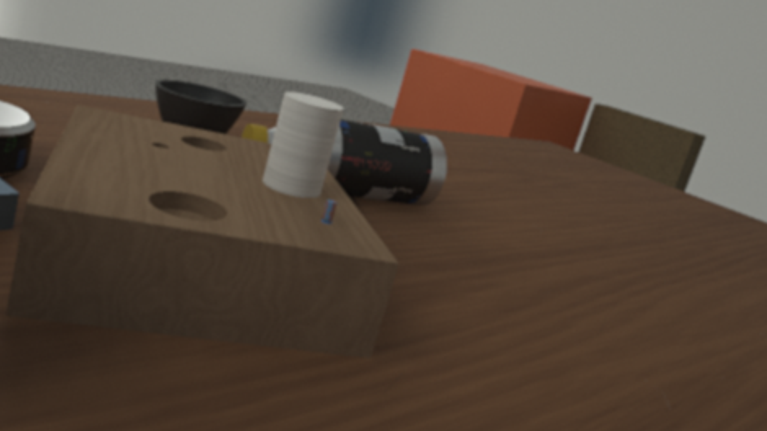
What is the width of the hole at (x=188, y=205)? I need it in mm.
37 millimetres
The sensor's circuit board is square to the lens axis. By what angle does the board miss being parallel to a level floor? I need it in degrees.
74 degrees
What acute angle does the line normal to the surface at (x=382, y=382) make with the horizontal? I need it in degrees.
90 degrees
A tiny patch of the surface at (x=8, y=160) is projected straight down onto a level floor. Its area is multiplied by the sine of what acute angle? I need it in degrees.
0 degrees
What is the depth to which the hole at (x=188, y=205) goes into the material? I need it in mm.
9 millimetres
